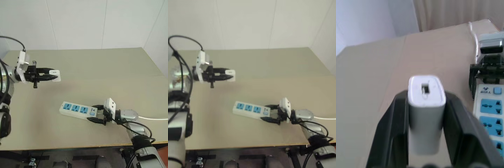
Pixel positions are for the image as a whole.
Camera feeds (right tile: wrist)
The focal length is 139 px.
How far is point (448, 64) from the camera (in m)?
0.435
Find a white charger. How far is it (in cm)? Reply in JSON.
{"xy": [426, 111], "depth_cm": 7.6}
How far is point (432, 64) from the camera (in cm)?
45.9
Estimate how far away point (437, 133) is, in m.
0.085
